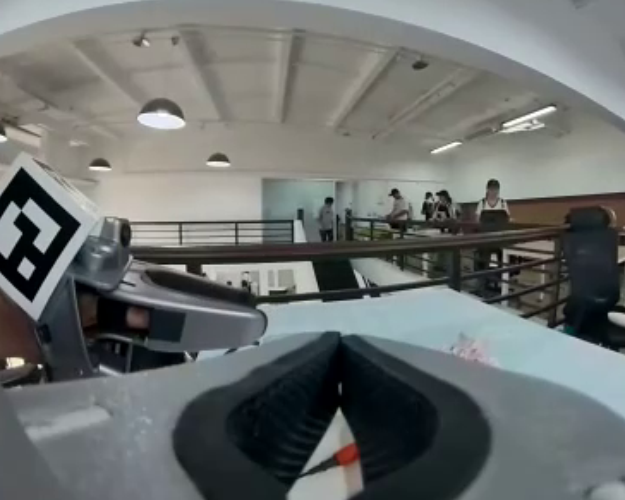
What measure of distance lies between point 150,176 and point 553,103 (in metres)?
8.34

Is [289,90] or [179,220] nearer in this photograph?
[289,90]

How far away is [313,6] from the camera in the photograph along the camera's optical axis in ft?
3.02

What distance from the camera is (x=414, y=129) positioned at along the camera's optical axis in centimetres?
497.2

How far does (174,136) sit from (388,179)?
16.215 ft

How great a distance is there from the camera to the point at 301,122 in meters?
5.13

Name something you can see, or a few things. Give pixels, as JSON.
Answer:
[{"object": "handle", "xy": [345, 456]}]

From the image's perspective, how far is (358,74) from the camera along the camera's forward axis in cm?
362.1

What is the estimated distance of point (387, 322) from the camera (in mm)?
869

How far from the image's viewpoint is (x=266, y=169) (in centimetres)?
541.4

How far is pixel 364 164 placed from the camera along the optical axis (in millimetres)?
5450

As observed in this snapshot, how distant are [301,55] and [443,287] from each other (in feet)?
12.24

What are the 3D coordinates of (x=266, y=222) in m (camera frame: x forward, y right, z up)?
(5.803, -1.027, 0.603)

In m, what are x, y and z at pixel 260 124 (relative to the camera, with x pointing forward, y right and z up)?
(5.190, -1.184, 2.684)

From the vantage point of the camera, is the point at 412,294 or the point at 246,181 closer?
the point at 412,294

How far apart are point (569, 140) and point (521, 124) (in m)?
1.00

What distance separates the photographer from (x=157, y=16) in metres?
0.90

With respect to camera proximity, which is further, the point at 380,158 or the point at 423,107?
the point at 380,158
